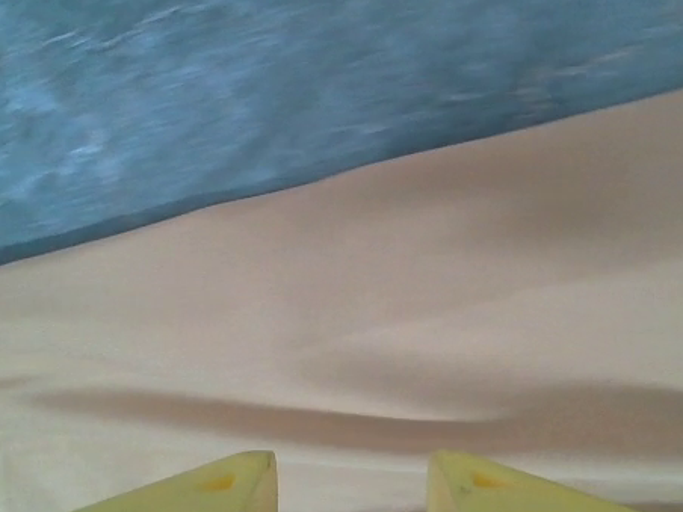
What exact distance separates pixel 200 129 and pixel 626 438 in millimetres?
127

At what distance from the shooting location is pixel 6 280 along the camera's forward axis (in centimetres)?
17.1

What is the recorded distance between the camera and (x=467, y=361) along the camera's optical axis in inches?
5.67

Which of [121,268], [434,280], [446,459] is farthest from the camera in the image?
[121,268]

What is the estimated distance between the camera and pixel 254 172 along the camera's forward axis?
0.145 metres

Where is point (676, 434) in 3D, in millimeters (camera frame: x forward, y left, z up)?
(136, -79, -42)

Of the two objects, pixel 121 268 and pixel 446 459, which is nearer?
pixel 446 459

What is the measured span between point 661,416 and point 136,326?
136 millimetres

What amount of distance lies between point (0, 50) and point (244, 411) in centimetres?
11.4

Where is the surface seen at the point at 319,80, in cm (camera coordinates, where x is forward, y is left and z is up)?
(13.5, 0.5, 4.0)

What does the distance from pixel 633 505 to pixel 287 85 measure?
0.433 ft

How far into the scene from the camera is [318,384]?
0.510ft

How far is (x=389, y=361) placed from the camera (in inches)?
5.87

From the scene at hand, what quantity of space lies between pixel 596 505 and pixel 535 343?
0.071 meters

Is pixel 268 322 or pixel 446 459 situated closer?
pixel 446 459

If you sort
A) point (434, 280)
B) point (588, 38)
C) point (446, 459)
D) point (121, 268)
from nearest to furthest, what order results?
point (446, 459)
point (588, 38)
point (434, 280)
point (121, 268)

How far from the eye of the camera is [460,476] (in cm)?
7.9

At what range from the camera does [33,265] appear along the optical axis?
168 mm

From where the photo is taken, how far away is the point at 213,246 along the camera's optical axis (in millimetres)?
152

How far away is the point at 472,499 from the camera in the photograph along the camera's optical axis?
0.238 ft

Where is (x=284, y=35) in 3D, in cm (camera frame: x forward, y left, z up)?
(13.4, 1.3, 5.0)

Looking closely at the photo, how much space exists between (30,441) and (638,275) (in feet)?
0.593

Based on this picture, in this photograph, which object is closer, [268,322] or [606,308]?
[606,308]
